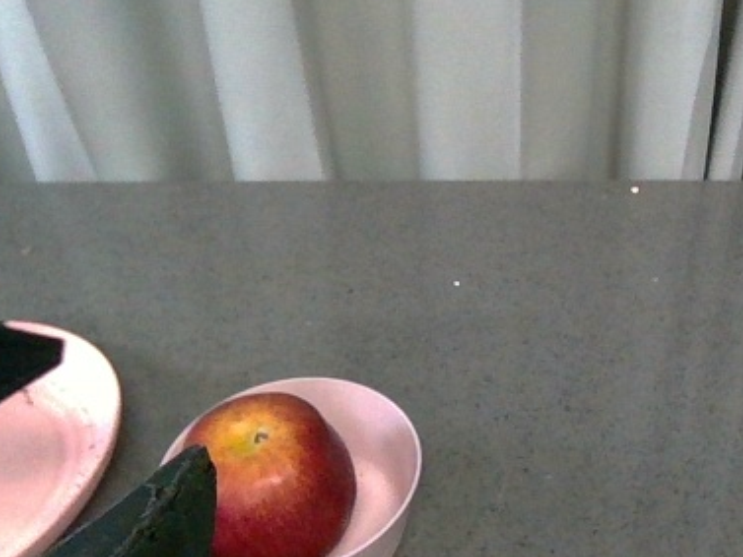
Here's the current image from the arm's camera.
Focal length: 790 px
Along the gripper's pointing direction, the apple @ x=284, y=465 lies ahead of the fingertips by 17.4cm.
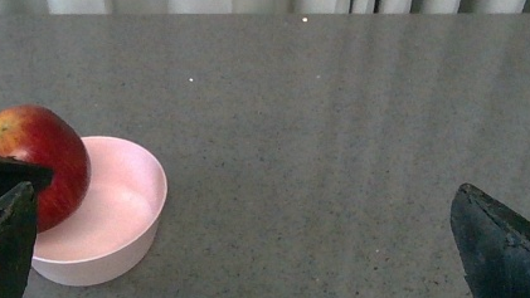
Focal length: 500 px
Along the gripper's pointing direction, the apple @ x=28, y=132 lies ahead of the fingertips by 19.1cm.
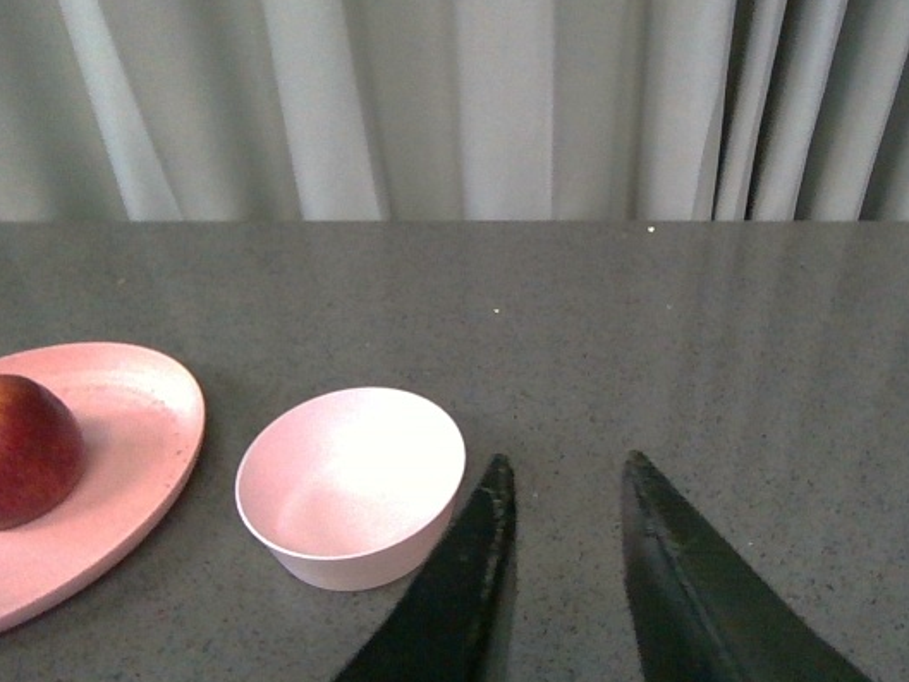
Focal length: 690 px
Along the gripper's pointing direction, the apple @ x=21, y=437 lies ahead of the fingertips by 20.2cm.
